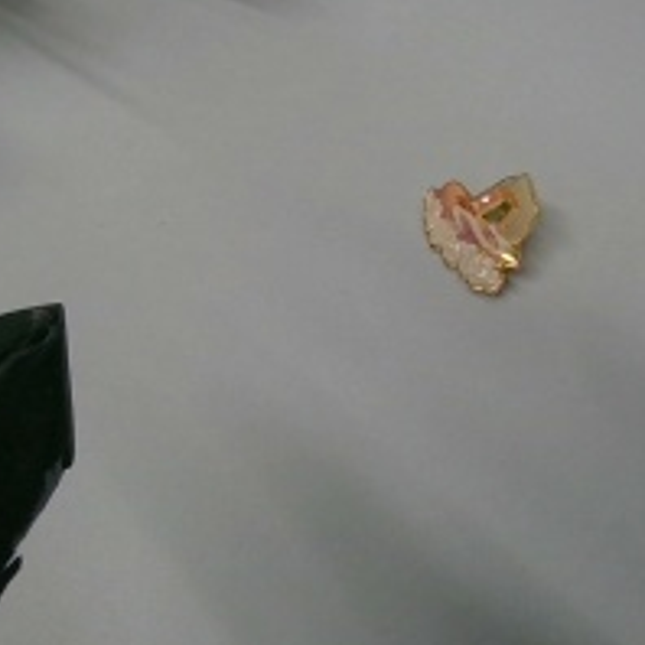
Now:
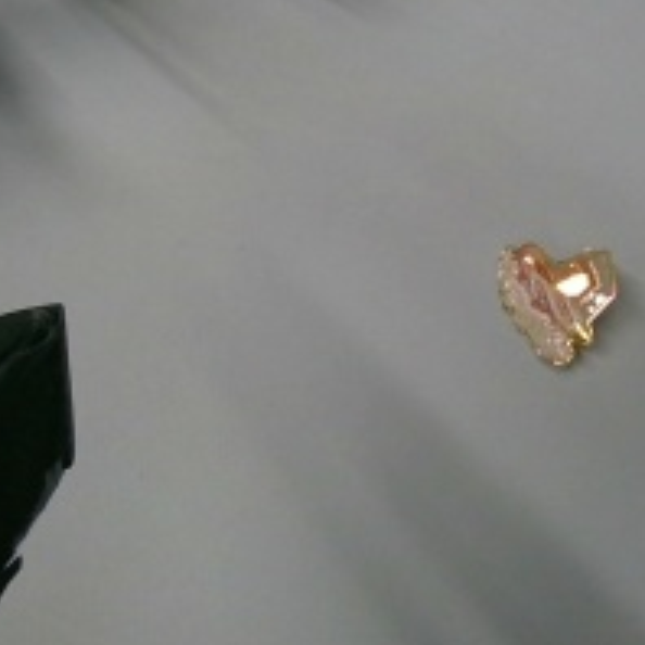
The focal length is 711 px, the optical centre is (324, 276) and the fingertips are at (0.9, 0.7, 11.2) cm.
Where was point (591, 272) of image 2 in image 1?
[513, 197]
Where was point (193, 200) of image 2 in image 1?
[112, 185]
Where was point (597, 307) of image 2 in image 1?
[522, 231]
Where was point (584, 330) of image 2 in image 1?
[511, 255]
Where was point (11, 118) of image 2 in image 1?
out of view
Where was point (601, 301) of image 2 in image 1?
[524, 224]
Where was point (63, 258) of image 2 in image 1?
out of view
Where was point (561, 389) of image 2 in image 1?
[492, 315]
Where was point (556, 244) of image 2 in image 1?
[477, 177]
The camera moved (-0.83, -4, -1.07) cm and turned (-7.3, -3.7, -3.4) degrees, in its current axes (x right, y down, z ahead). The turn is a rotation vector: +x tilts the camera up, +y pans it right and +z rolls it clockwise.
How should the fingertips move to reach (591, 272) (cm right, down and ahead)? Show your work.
In image 1: (513, 197)
Lens distortion: small
Corrected for the turn = (513, 197) rotated by (7.3, 3.7, 3.4) degrees = (575, 114)
Shift in y = 114 − 272 = -158 px
Pixels from centre = 114 − 276 = -162 px
Depth = (focal length × move down − pixels from centre × move ahead) / shift = (711 × (-4) − (-162) × (-1.07)) / (-158) = (-2844 − 173.34) / (-158) = -3017.34 / (-158) = 19.1 cm
Right of the camera = (x − centre x) × depth / focal length = (591 − 324) × 19.1 / 711 = 7.2 cm
Down from the camera = (y − centre y) × depth / focal length = (272 − 276) × 19.1 / 711 = -0.1 cm
From the fingertips = (right, down, depth) − fingertips = (7.2, -0.1, 19.1) − (0.9, 0.7, 11.2) = (6.3, -0.8, 7.9) cm
Between the fingers? no
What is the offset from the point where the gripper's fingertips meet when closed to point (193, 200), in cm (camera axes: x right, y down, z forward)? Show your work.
In image 1: (112, 185)
Lens distortion: small
Corrected for the turn = (112, 185) rotated by (7.3, 3.7, 3.4) degrees = (165, 82)
Shift in y = 82 − 200 = -118 px
Pixels from centre = 82 − 276 = -194 px
Depth = (focal length × move down − pixels from centre × move ahead) / shift = (711 × (-4) − (-194) × (-1.07)) / (-118) = (-2844 − 207.58) / (-118) = -3051.58 / (-118) = 25.9 cm
Right of the camera = (x − centre x) × depth / focal length = (193 − 324) × 25.9 / 711 = -4.8 cm
Down from the camera = (y − centre y) × depth / focal length = (200 − 276) × 25.9 / 711 = -2.8 cm
From the fingertips = (right, down, depth) − fingertips = (-4.8, -2.8, 25.9) − (0.9, 0.7, 11.2) = (-5.7, -3.5, 14.7) cm
Between the fingers? no
